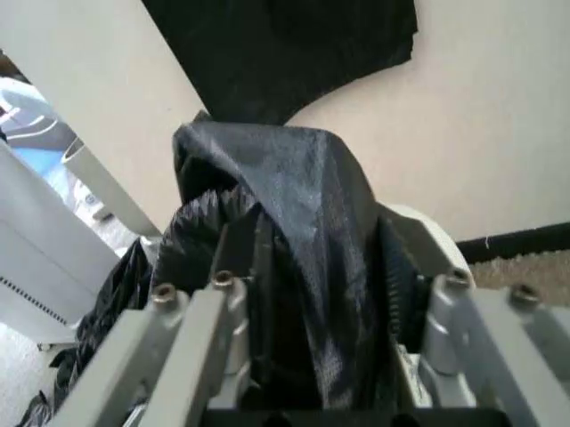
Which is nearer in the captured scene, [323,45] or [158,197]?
[323,45]

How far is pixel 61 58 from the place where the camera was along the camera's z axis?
559mm

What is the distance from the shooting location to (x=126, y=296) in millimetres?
1119

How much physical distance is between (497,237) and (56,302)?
1422mm

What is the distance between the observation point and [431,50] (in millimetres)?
406

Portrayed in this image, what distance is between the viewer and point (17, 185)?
3.473ft

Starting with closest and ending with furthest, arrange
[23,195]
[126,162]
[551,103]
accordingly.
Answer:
1. [551,103]
2. [126,162]
3. [23,195]

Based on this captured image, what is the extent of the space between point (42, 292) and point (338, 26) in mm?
1260

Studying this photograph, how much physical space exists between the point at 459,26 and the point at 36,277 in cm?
139.0

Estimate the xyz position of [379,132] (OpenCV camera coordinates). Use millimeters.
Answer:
(175, -107, 503)

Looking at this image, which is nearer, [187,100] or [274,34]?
[274,34]

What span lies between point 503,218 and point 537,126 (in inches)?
6.34

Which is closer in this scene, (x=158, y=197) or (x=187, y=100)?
(x=187, y=100)

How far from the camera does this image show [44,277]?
1089 millimetres

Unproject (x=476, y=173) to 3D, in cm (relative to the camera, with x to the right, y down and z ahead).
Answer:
(34.8, -5.4, 50.3)

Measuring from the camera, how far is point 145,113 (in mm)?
594

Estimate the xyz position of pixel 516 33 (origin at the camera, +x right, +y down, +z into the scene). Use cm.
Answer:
(30.8, -17.6, 36.9)

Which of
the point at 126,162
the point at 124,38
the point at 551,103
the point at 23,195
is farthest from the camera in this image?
the point at 23,195

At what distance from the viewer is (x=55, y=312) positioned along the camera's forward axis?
1098mm

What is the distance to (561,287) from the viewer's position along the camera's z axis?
52.2 cm

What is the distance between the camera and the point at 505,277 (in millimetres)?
576

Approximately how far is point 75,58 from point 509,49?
725 mm

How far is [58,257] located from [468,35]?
1370 millimetres
